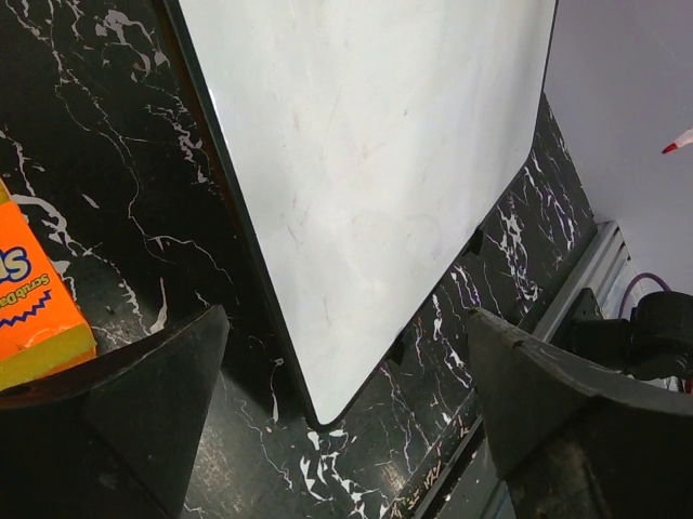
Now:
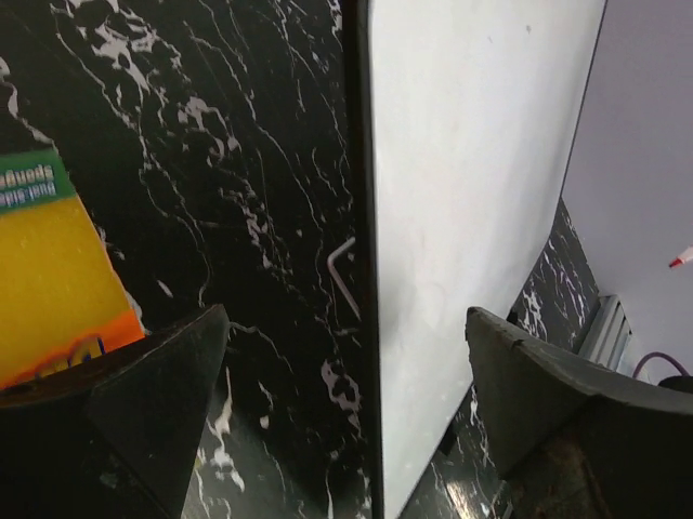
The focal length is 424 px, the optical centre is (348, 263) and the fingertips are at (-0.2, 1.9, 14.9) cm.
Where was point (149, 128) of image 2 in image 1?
[64, 42]
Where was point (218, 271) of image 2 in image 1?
[148, 186]
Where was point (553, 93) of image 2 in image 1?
out of view
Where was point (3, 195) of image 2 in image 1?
out of view
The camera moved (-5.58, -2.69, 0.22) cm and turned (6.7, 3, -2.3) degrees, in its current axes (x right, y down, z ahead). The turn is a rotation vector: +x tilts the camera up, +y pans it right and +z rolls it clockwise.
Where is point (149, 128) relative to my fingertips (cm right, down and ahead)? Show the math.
Same point in image 1: (64, 42)
Lens distortion: small
Without the rotation = (64, 42) rotated by (-6.7, -3, 2.3) degrees = (55, 84)
Parallax in x = 55 - 149 = -94 px
Pixels from centre = 55 - 348 = -293 px
Depth = (focal length * move right - pixels from centre * move ahead) / parallax = (424 * (-5.58) - (-293) * 0.22) / (-94) = (-2365.92 - (-64.46)) / (-94) = -2301.46 / (-94) = 24.5 cm
Right of the camera ≈ -11.6 cm
Down from the camera ≈ -8.0 cm
Offset = (right, down, depth) - fingertips = (-11.6, -8.0, 24.5) - (-0.2, 1.9, 14.9) = (-11.4, -9.9, 9.6) cm
Between the fingers? no
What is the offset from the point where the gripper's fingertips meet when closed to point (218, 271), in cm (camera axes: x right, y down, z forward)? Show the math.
Same point in image 1: (148, 186)
Lens distortion: small
Without the rotation = (148, 186) rotated by (-6.7, -3, 2.3) degrees = (126, 227)
Parallax in x = 126 - 218 = -92 px
Pixels from centre = 126 - 348 = -222 px
Depth = (focal length * move right - pixels from centre * move ahead) / parallax = (424 * (-5.58) - (-222) * 0.22) / (-92) = (-2365.92 - (-48.84)) / (-92) = -2317.08 / (-92) = 25.2 cm
Right of the camera = (x - centre x) * depth / focal length = (218 - 348) * 25.2 / 424 = -7.7 cm
Down from the camera = (y - centre y) * depth / focal length = (271 - 263) * 25.2 / 424 = 0.5 cm
Offset = (right, down, depth) - fingertips = (-7.7, 0.5, 25.2) - (-0.2, 1.9, 14.9) = (-7.5, -1.4, 10.3) cm
Between the fingers? no
